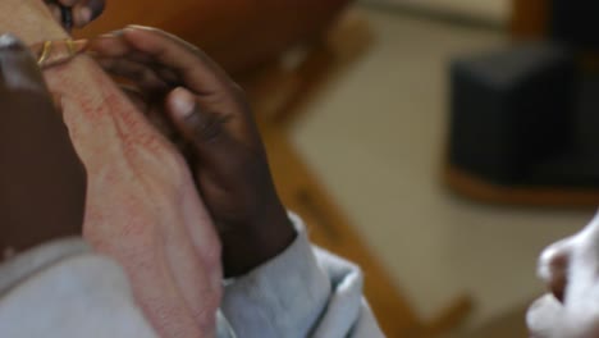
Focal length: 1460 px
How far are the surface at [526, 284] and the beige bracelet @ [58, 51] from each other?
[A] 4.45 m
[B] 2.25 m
B
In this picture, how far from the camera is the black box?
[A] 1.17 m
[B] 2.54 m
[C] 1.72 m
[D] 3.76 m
D
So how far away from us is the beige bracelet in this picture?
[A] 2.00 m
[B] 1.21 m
B
